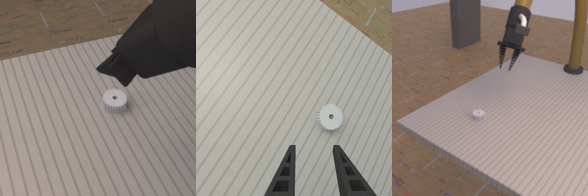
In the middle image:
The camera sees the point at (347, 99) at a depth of 320 mm.
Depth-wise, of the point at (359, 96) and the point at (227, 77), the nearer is the point at (227, 77).
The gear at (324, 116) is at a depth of 284 mm.
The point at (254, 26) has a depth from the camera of 301 mm.
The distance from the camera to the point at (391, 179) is 318 mm.
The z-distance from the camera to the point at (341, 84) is 321 mm.
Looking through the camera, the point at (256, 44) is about 297 mm away.
